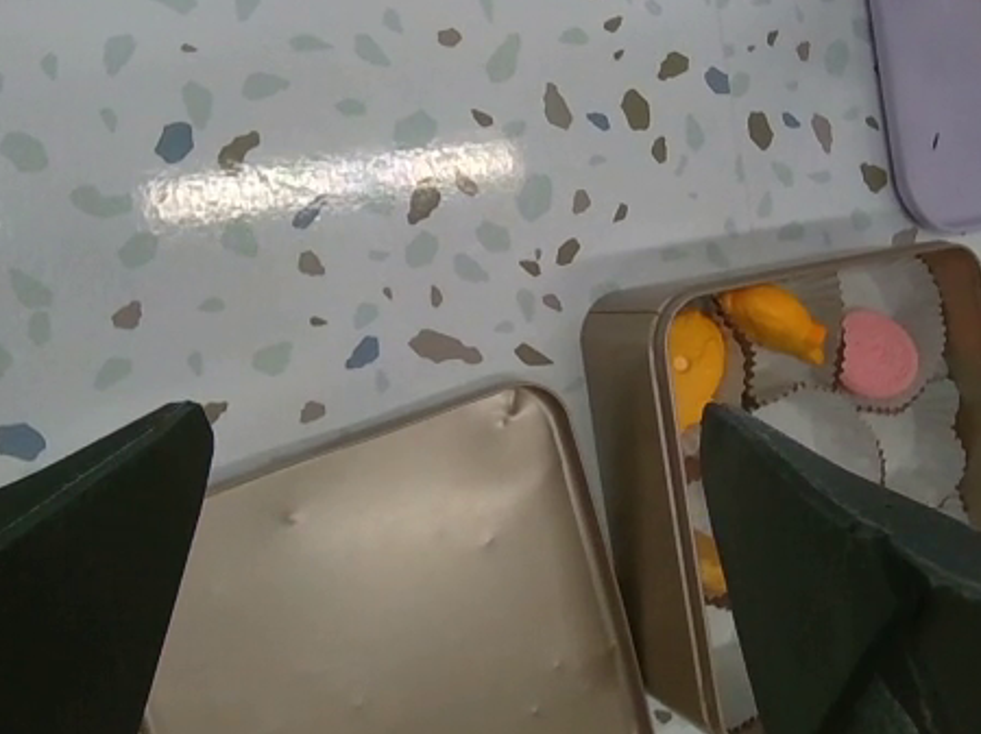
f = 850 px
Forward distance along the tool axis, fingertips to the tin @ x=626, y=469? -> I'd say 3.6 inches.
In which direction and by how much should the end effector translate sideways to align with the tin @ x=626, y=469? -> It's 2.4 inches to the right.
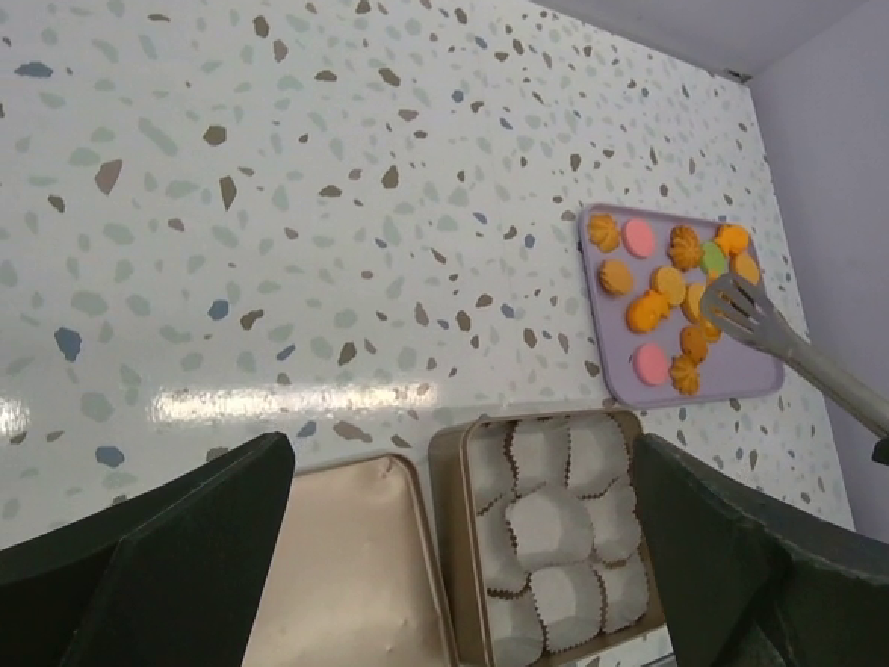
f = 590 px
Forward distance along the tool axis, fingertips to the spatula? -> I'd say 9.6 inches.
In which direction and by how much should the end effector translate sideways to align with the spatula? -> It's 8.0 inches to the right.
